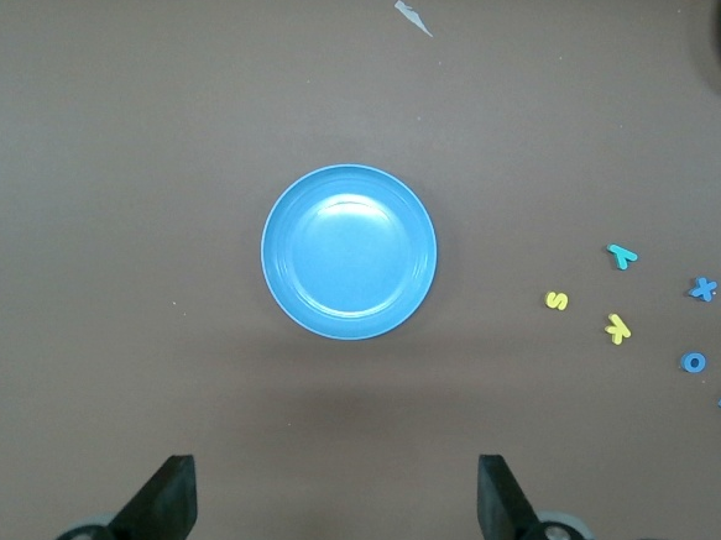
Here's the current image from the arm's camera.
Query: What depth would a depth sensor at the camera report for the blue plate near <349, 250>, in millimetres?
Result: The range from the camera to the blue plate near <349, 250> is 557 millimeters.
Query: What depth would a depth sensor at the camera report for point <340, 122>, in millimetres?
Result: The range from the camera to point <340, 122> is 553 millimeters.
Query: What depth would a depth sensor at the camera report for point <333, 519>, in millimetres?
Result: The range from the camera to point <333, 519> is 590 millimeters.
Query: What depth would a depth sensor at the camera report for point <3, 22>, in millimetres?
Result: The range from the camera to point <3, 22> is 556 millimeters.
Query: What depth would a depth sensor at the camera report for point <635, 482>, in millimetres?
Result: The range from the camera to point <635, 482> is 574 millimeters.
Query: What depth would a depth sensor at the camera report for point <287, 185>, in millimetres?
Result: The range from the camera to point <287, 185> is 561 millimeters.
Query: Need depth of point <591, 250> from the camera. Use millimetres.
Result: In camera coordinates, point <591, 250> has a depth of 555 millimeters.
